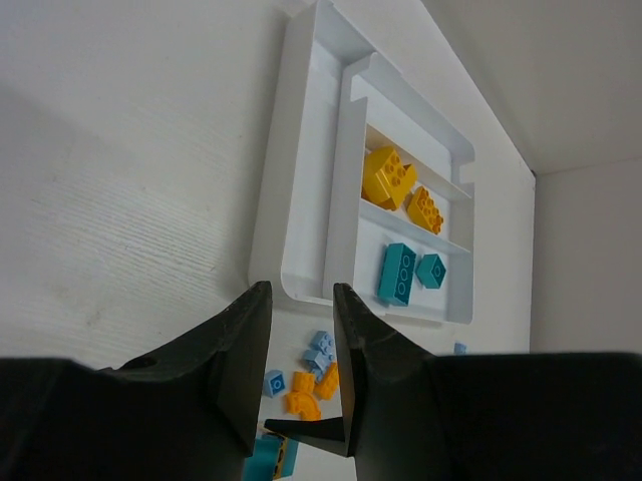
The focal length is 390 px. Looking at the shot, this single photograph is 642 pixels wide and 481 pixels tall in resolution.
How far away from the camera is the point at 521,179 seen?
84.2 centimetres

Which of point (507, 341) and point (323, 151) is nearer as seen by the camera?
point (323, 151)

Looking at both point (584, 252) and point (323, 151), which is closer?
point (323, 151)

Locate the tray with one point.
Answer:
(301, 180)

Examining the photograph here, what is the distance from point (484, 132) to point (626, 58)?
228 millimetres

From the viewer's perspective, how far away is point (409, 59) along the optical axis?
52.4cm

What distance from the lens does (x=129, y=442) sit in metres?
0.048

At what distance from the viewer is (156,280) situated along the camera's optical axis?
26.1cm

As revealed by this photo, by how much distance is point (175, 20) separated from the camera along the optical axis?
0.282 metres

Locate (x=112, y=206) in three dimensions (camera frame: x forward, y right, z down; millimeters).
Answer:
(243, -131, -25)

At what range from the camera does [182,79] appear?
283 mm

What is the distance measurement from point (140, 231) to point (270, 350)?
0.459ft

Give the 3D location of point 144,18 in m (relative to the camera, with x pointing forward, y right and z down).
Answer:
(0.266, -0.122, -0.156)

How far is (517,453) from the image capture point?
2.9cm

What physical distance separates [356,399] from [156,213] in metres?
0.223

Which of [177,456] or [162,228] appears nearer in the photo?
[177,456]

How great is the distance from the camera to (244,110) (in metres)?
0.322

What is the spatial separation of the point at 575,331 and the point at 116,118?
890 mm
